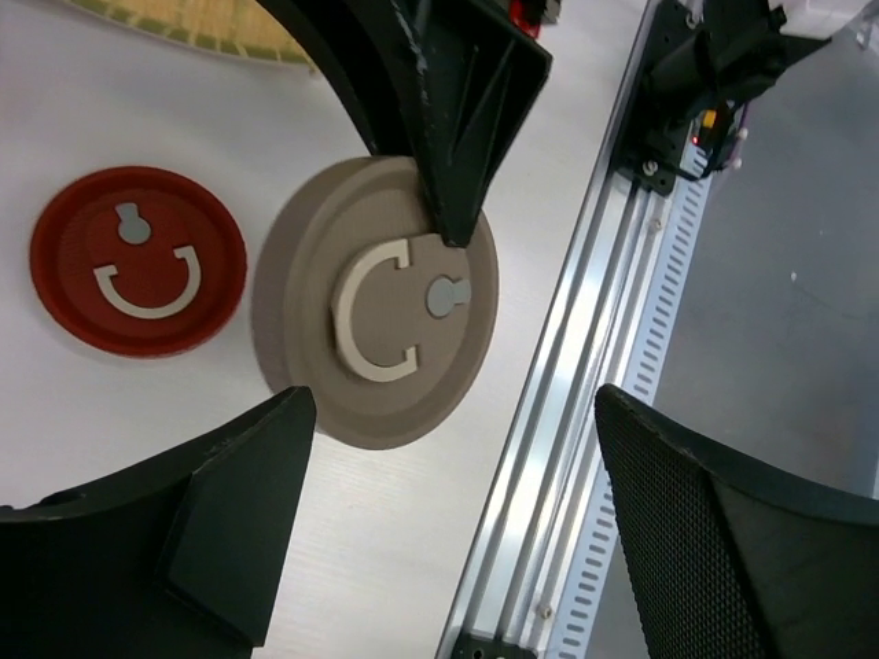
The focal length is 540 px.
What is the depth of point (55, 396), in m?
0.309
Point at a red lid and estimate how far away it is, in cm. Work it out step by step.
Position in the image: (139, 257)
Edge pixels: (138, 166), (138, 356)
Span in pixels = 356 − 166 = 190 px
Physical span ≈ 11.3 cm
Depth = focal length × physical span / span in pixels = 540 × 11.3 / 190 = 32.1 cm
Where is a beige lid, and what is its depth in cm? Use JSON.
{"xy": [382, 315], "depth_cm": 20.4}
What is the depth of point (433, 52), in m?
0.178
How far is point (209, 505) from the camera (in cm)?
8.9
